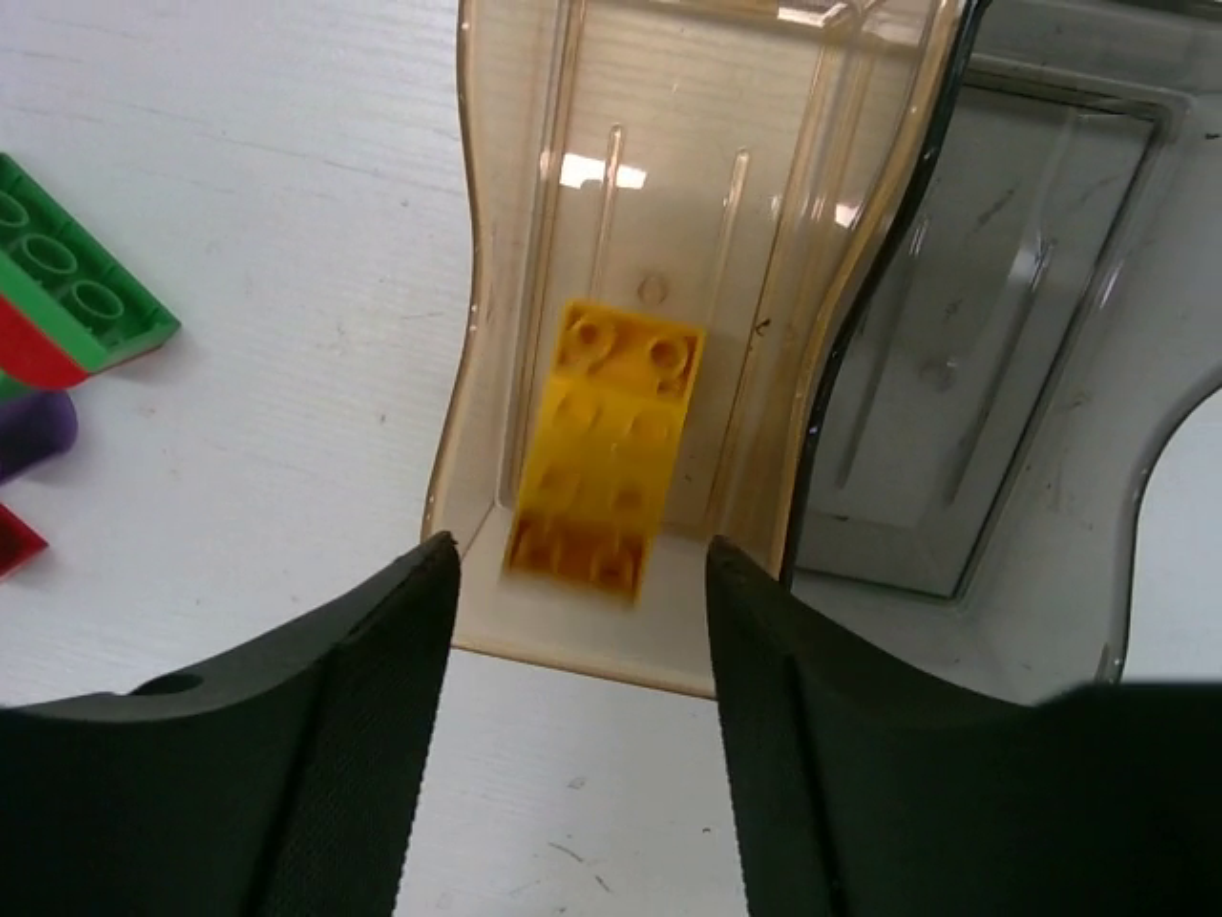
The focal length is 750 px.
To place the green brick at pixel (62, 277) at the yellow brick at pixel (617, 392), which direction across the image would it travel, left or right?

right

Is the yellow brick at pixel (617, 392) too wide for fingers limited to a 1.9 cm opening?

yep

